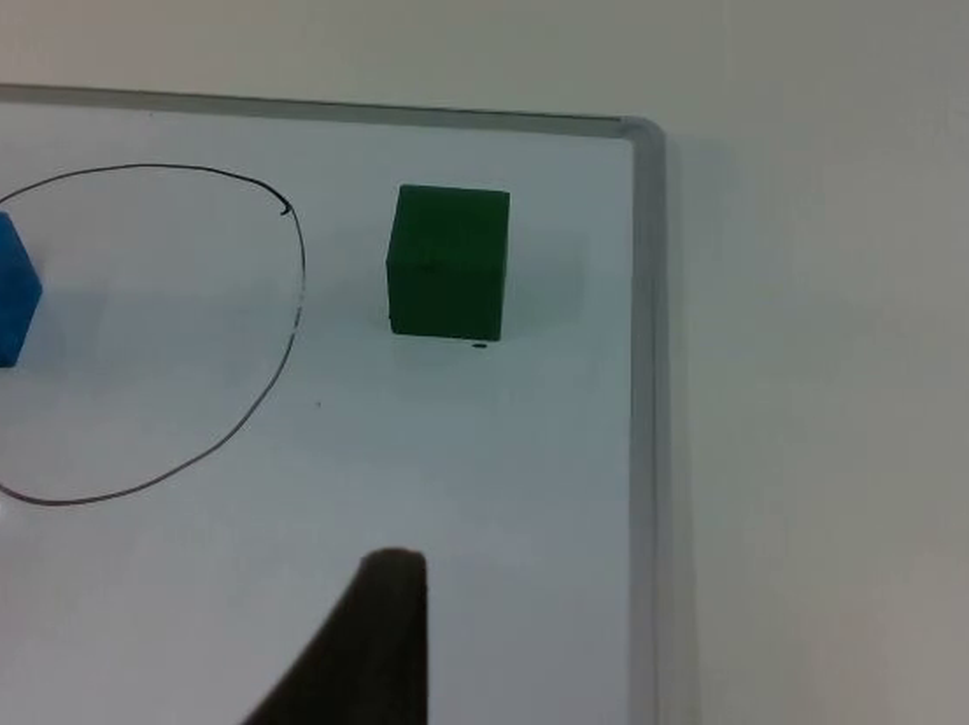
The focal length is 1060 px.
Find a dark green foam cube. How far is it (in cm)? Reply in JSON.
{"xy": [445, 261], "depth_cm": 45.3}
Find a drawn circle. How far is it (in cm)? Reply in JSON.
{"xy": [261, 190], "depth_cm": 55.9}
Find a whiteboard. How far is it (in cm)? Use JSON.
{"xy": [162, 603], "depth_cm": 40.5}
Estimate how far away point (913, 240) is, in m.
0.53
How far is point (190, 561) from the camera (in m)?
0.42
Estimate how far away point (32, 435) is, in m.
0.46
